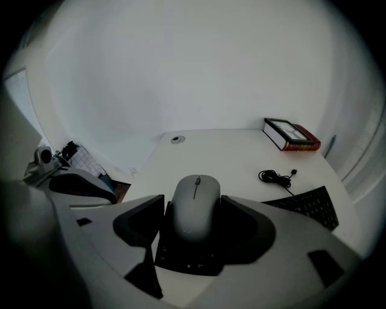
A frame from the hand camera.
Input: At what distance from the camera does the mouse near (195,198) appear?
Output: ~8.8cm.
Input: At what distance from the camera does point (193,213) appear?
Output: ~7.4cm.
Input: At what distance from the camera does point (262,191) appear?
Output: ~17.6cm.
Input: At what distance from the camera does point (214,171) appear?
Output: ~24.5cm.
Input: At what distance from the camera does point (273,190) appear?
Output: ~16.9cm.
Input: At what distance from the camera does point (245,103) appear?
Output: ~33.5cm.
